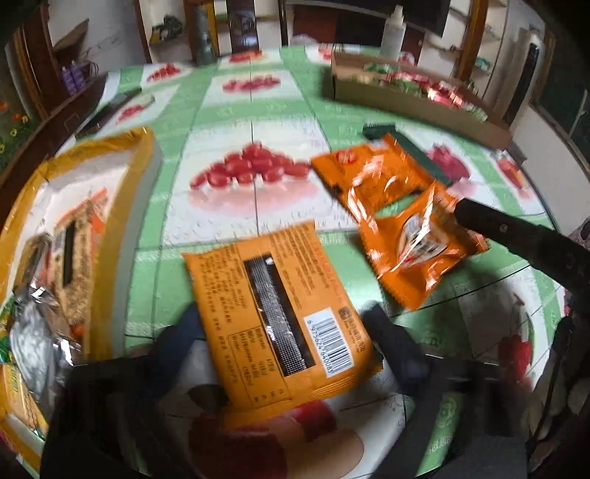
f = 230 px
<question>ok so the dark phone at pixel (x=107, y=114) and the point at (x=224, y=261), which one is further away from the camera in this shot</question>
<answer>dark phone at pixel (x=107, y=114)</answer>
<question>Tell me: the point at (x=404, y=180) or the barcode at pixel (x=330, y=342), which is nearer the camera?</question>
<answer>barcode at pixel (x=330, y=342)</answer>
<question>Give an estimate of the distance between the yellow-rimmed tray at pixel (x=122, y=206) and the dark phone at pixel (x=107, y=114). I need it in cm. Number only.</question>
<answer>33.8</answer>
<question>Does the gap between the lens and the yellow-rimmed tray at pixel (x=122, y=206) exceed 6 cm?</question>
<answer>yes</answer>
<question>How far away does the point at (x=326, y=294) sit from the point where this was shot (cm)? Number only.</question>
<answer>10.7</answer>
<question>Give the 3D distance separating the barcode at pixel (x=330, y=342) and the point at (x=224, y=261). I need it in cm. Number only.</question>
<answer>6.6</answer>
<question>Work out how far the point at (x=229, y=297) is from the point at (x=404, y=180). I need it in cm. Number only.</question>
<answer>14.5</answer>
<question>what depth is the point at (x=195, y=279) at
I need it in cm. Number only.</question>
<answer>10.8</answer>
